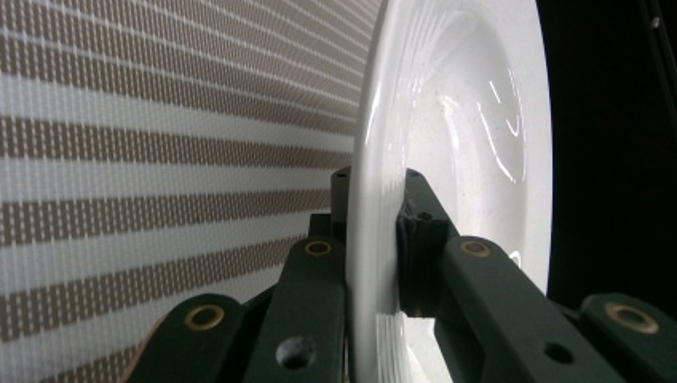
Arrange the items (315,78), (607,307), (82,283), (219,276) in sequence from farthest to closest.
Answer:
(315,78) → (219,276) → (82,283) → (607,307)

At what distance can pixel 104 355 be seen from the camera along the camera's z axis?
0.10 m

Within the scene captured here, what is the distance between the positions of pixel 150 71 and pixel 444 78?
132mm

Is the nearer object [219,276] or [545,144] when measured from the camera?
[219,276]

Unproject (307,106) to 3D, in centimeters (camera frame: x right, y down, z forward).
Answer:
(-1.8, -4.9, 19.9)

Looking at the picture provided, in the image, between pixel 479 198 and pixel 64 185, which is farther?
pixel 479 198

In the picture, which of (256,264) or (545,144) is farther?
(545,144)

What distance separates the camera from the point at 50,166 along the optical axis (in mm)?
96

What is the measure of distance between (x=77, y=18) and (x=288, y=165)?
98 millimetres

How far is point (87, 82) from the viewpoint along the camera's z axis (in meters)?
0.11

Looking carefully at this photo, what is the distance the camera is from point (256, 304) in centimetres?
6.7

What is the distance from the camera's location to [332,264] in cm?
7.3

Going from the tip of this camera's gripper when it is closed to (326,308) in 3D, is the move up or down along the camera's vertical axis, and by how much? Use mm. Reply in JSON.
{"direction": "down", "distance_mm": 18}

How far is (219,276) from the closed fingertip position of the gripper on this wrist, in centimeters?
6.7

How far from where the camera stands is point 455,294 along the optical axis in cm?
6.7

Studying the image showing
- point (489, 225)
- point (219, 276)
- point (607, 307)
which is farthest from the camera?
point (489, 225)

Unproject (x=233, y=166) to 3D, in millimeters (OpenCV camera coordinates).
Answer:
(-45, -11, 149)

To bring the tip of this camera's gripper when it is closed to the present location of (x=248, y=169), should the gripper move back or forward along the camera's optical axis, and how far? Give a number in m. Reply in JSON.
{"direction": "forward", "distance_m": 0.043}

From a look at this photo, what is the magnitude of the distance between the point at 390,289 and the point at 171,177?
0.09 meters

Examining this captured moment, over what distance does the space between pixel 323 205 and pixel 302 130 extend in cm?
4.3

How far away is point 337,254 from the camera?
0.08 meters

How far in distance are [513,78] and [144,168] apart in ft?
0.58

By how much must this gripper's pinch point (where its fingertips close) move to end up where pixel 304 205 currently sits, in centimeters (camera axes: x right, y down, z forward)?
(-2.8, 0.5, 6.9)

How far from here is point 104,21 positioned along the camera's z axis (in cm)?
11.7

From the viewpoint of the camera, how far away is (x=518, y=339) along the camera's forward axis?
0.166 ft

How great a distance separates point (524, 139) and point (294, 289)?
17.7 cm

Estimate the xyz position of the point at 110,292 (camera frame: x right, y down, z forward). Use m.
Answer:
(-0.068, 0.030, 0.103)
